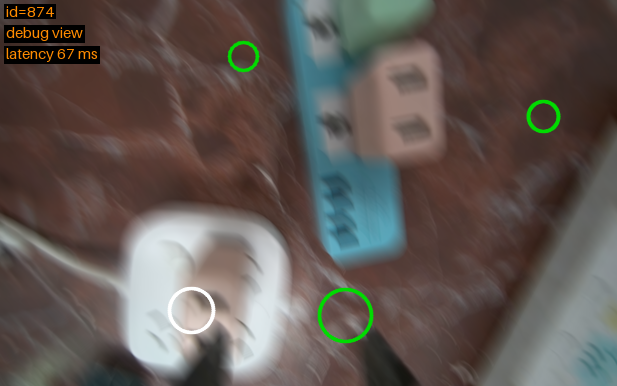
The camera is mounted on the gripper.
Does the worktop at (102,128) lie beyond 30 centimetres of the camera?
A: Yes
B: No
B: No
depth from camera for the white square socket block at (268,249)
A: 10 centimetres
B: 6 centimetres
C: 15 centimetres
C: 15 centimetres
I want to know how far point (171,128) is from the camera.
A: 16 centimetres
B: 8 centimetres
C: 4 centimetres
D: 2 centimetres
A: 16 centimetres
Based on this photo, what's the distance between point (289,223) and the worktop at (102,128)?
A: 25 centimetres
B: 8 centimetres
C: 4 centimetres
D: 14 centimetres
D: 14 centimetres
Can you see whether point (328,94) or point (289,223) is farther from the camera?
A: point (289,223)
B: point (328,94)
A: point (289,223)
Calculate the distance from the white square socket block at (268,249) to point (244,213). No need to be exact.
4 centimetres
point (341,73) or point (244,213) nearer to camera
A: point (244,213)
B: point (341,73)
B: point (341,73)
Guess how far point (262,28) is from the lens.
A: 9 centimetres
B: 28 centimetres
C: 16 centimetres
C: 16 centimetres
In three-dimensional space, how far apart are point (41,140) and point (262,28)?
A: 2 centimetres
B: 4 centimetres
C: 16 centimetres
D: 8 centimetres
C: 16 centimetres
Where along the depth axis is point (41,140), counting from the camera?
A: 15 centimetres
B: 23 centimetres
A: 15 centimetres
